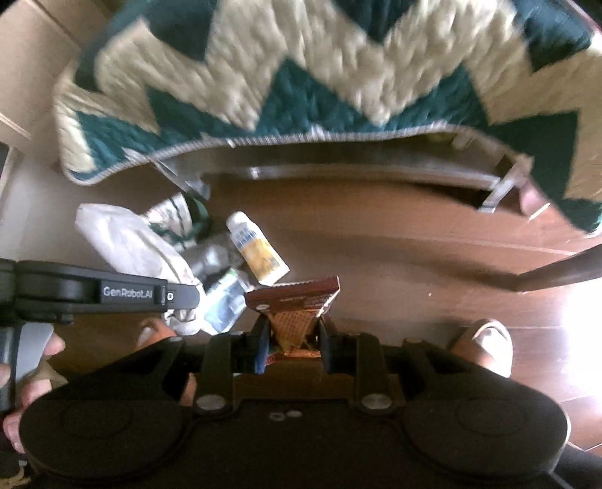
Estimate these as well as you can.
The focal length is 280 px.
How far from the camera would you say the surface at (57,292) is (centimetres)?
7.8 cm
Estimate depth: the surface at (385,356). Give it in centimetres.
8.0 cm
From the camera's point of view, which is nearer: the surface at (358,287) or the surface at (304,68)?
the surface at (304,68)
